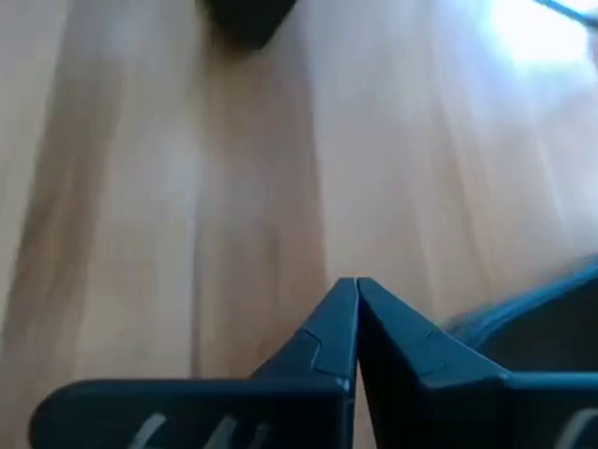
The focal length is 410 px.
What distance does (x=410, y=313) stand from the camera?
8.0 cm

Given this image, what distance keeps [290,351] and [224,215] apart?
7.2 centimetres

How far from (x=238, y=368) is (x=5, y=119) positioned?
0.311ft

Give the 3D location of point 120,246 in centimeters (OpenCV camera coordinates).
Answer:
(-5.0, 0.6, 11.4)

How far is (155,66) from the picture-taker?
13.8cm

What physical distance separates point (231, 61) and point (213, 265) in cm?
7.8

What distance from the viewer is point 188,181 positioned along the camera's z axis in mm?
129

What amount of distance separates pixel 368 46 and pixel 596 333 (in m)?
0.168

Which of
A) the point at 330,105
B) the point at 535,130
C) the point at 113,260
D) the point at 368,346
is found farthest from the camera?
the point at 535,130

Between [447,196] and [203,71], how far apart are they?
0.111 m

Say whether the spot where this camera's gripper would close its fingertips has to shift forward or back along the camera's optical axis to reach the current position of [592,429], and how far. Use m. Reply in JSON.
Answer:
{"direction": "back", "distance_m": 0.075}

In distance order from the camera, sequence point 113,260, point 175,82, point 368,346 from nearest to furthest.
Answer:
point 368,346 → point 113,260 → point 175,82

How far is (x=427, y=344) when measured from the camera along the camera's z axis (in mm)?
67

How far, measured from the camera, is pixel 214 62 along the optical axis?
14.8 cm

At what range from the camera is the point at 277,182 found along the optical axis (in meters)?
0.141

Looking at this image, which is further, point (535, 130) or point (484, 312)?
point (535, 130)

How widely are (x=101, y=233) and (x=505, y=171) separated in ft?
0.591

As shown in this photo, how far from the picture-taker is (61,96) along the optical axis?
12.2 cm

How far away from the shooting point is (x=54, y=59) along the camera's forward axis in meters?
0.125

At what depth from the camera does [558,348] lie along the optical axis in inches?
6.44

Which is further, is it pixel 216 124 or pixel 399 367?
pixel 216 124

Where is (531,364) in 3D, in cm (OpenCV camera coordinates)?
(9.3, 5.6, 15.5)

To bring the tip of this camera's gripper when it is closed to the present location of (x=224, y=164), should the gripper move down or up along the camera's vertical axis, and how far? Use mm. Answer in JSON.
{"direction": "up", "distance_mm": 39}

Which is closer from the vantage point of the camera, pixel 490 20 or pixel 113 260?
pixel 113 260

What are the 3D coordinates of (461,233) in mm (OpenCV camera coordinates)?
(70, 4, 169)

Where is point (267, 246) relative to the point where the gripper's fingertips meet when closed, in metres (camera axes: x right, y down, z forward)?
(-0.026, -0.012, 0.023)

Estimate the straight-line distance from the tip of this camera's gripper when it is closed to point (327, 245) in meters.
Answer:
0.035
